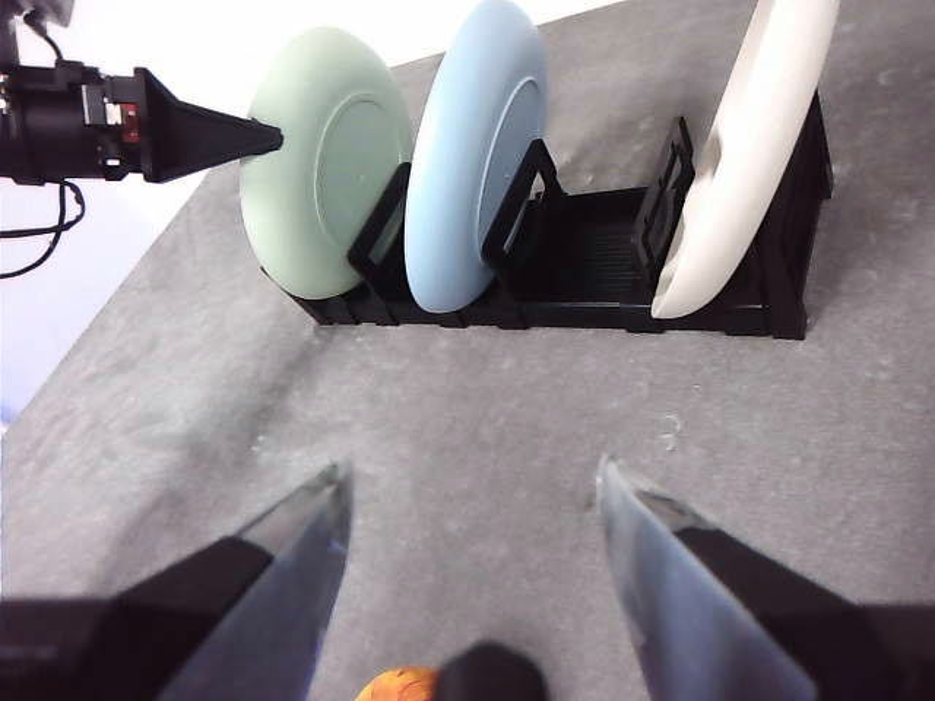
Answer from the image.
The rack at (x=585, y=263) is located 35.0 cm from the end effector's fingertips.
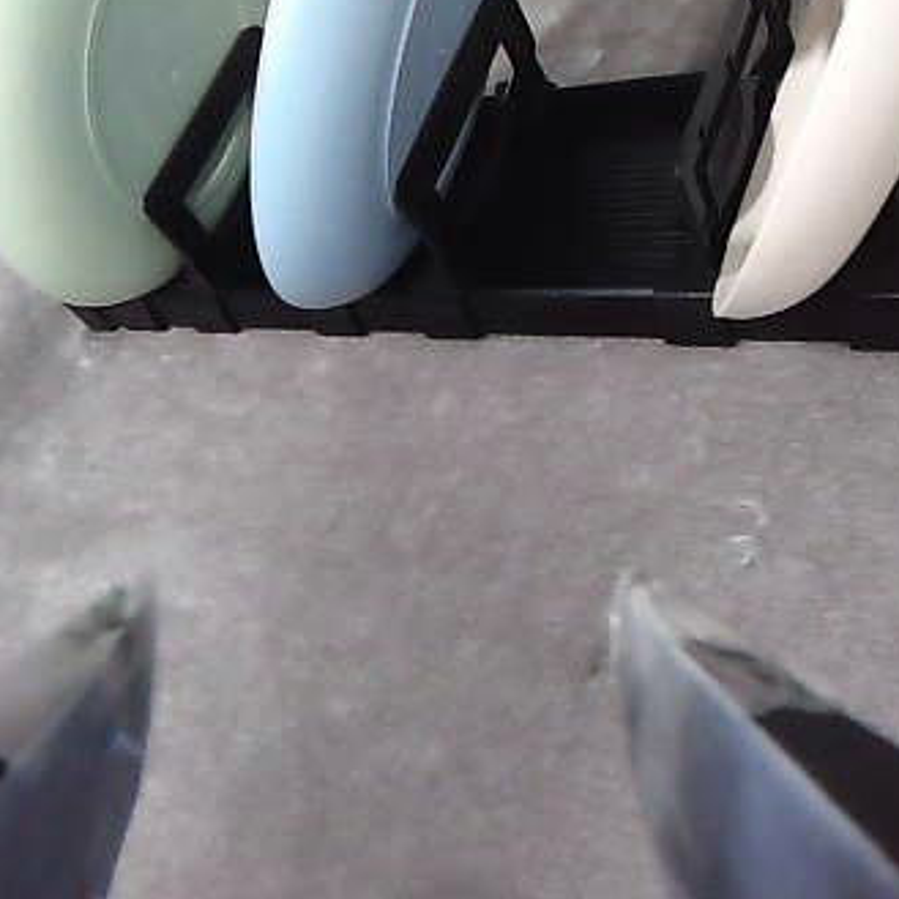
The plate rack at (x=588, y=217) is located 34.8 cm from the end effector's fingertips.
